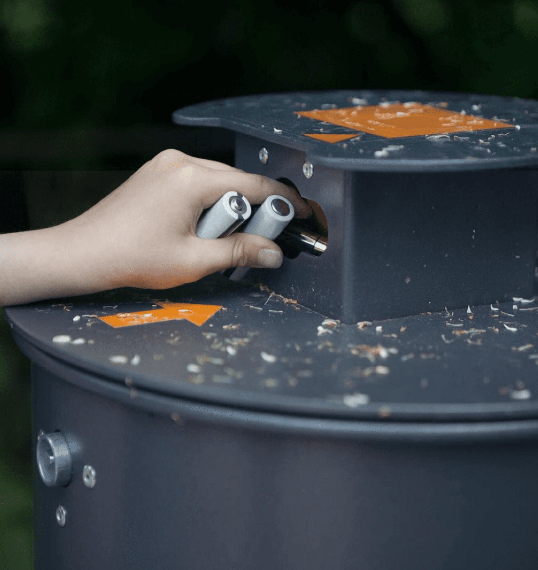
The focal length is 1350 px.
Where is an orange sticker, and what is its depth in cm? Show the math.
Position in the image: (401, 119)
Edge pixels: (295, 111), (512, 125)
Size in the image = sqrt((512 - 295)^2 + (125 - 111)^2) = 217 px
Actual size: about 10.9 cm
Distance from the camera = focal length * actual size / size in the image = 1350 * 10.9 / 217 = 67.8 cm
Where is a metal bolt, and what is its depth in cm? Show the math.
Position in the image: (53, 459)
Edge pixels: (49, 433), (58, 486)
Size in the image = sqrt((58 - 49)^2 + (486 - 433)^2) = 54 px
Actual size: about 2.4 cm
Distance from the camera = focal length * actual size / size in the image = 1350 * 2.4 / 54 = 60.0 cm
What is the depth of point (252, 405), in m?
0.536
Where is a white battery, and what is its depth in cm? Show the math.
Position in the image: (267, 223)
Edge pixels: (232, 279), (284, 198)
Size in the image = sqrt((284 - 232)^2 + (279 - 198)^2) = 96 px
Actual size: about 4.6 cm
Distance from the camera = focal length * actual size / size in the image = 1350 * 4.6 / 96 = 64.7 cm
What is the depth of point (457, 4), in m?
0.871
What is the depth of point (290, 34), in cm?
89.9
